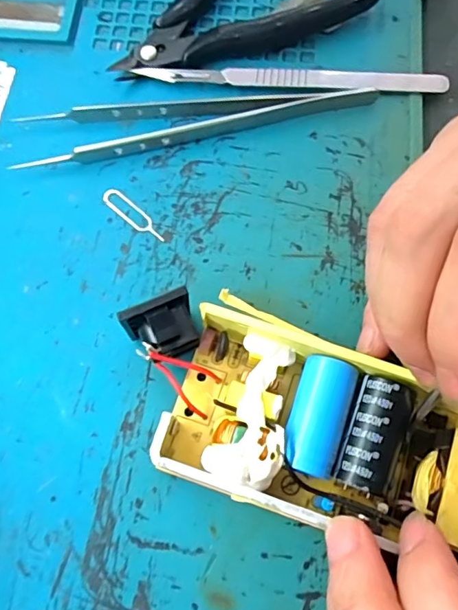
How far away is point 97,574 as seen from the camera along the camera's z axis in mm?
164

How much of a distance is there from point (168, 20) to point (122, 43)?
0.023m

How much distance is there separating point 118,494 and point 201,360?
0.055 meters

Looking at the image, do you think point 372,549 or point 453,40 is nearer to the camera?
point 372,549

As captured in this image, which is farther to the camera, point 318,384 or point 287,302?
point 287,302

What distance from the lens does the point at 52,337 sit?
0.189 meters

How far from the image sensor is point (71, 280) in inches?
7.71

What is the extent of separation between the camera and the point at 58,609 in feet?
0.528

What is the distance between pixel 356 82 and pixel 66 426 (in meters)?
0.187

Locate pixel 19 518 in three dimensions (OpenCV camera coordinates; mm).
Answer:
(-73, 75, 171)

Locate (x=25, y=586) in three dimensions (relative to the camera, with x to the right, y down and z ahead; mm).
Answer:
(-68, 95, 163)

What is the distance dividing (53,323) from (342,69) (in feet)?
0.541

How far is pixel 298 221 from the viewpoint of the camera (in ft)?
0.657

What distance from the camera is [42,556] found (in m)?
0.166

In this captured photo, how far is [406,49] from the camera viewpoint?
223 mm

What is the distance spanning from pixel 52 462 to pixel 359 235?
146 mm

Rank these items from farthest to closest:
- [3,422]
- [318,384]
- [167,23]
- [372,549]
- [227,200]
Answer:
[167,23], [227,200], [3,422], [318,384], [372,549]

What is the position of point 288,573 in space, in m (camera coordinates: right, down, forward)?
(0.020, 0.090, 0.162)

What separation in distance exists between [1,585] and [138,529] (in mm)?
49

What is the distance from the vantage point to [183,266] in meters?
0.196

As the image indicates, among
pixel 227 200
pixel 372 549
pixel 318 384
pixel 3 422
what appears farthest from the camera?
pixel 227 200

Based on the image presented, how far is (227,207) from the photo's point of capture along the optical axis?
203 mm

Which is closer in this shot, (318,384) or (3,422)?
(318,384)
